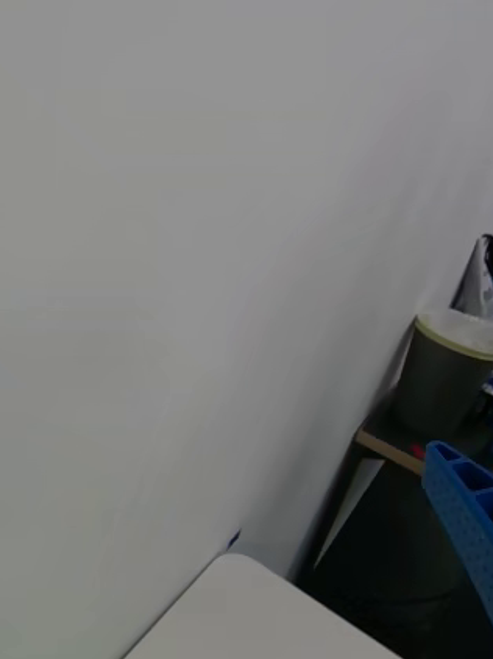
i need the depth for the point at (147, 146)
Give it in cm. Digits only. 31.3
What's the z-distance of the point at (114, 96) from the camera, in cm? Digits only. 27.5
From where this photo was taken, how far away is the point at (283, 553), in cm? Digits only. 116.6
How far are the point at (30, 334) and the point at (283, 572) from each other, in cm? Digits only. 108.8
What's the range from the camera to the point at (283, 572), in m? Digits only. 1.254
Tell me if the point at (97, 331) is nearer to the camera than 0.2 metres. no
